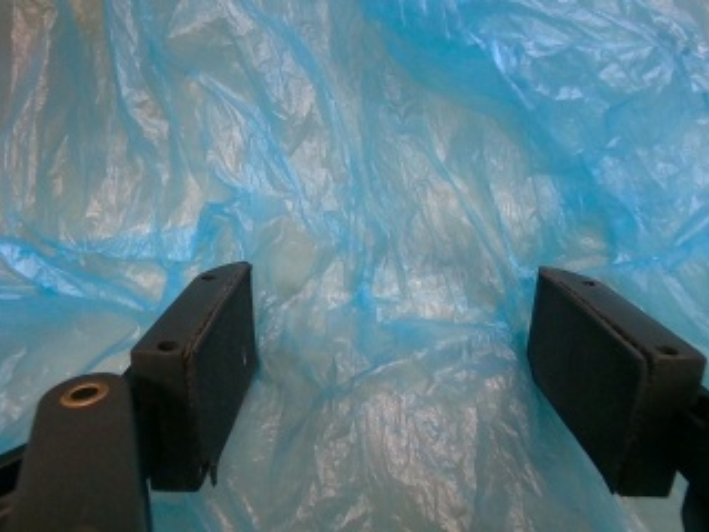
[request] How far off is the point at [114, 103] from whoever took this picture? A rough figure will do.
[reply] The point at [114, 103] sits about 147 mm away.
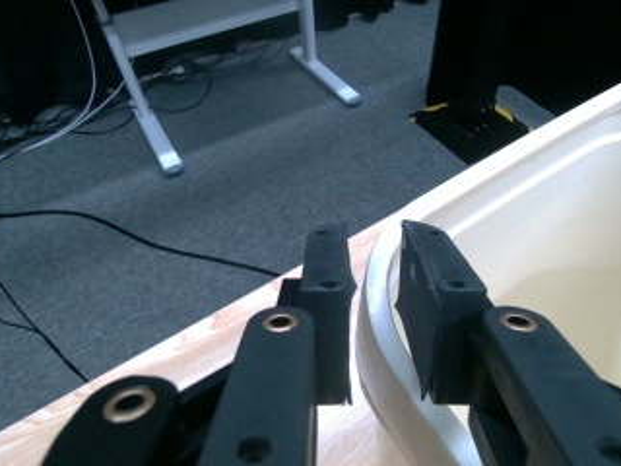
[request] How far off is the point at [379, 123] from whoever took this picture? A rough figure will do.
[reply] The point at [379, 123] sits about 1614 mm away.
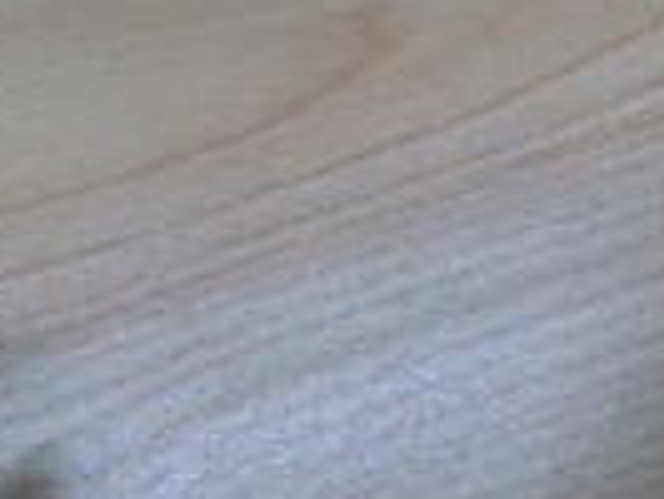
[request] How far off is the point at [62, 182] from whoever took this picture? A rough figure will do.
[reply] The point at [62, 182] sits about 121 mm away.
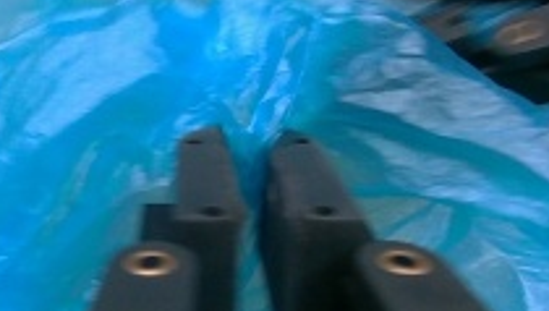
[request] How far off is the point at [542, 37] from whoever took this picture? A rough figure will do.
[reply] The point at [542, 37] sits about 96 mm away.
